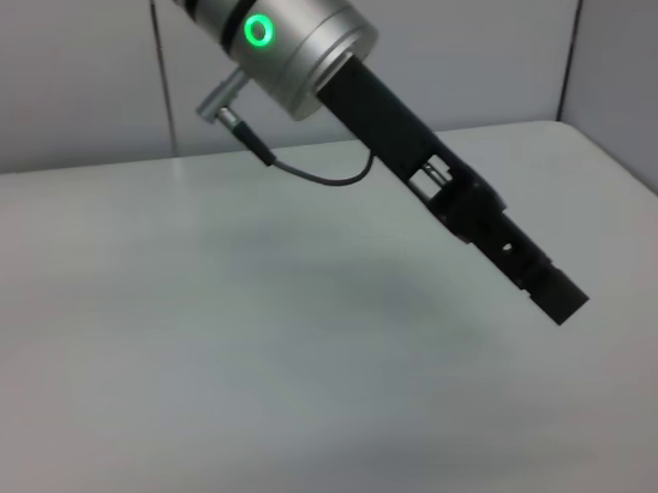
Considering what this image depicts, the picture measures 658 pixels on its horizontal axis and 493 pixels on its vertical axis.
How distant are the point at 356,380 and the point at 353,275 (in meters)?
0.107

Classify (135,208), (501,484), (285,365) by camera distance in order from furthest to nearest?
1. (135,208)
2. (285,365)
3. (501,484)

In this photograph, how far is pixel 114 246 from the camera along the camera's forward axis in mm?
564

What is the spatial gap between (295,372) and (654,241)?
0.305 m

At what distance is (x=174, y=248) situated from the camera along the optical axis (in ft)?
1.838

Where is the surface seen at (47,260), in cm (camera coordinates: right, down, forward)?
(-21.0, 1.1, 54.8)

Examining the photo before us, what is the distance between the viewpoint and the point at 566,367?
454mm

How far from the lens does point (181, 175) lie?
0.655 m

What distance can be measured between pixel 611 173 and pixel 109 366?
0.456 meters

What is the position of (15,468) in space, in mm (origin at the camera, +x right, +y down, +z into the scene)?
(-169, 120, 394)

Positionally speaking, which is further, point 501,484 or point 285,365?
point 285,365

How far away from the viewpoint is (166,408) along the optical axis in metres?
0.428

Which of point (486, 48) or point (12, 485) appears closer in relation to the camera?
point (12, 485)

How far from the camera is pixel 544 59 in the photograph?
740 millimetres

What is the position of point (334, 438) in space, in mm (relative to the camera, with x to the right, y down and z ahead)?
(3, 108, 408)

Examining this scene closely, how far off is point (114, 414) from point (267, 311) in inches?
4.85

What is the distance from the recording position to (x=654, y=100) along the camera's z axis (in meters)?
0.635

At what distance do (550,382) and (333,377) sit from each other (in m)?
0.132

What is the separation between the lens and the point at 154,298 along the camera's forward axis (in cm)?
51.2

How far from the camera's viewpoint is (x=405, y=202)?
61.6 centimetres

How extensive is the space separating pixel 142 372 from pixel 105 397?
27 millimetres

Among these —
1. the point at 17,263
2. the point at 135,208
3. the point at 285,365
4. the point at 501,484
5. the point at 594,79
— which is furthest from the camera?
the point at 594,79
